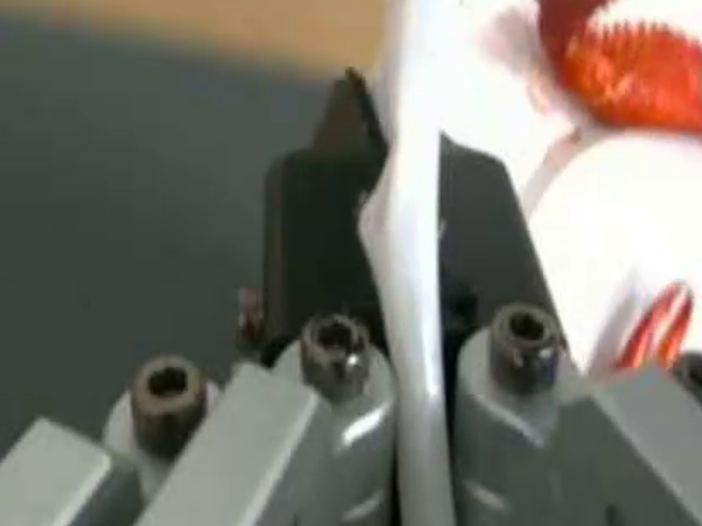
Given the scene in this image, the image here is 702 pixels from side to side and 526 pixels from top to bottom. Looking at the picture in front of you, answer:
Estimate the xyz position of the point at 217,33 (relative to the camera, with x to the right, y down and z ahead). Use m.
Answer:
(-0.061, -0.079, 0.373)

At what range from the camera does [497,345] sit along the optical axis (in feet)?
0.330

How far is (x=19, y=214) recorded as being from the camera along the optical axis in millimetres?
302

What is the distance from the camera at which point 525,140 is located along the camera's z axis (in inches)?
7.92

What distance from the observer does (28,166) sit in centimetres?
31.0

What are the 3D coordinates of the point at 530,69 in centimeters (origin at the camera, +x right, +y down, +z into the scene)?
(4.4, -3.6, 20.3)

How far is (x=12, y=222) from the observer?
0.299 m

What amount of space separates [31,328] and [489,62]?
180 millimetres

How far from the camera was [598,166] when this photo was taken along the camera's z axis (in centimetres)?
20.9

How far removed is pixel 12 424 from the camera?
0.276 metres

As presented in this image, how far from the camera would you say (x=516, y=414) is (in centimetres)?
9.8

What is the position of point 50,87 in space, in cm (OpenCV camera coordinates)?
(-12.2, -5.3, 32.6)

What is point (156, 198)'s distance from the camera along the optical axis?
1.079 feet
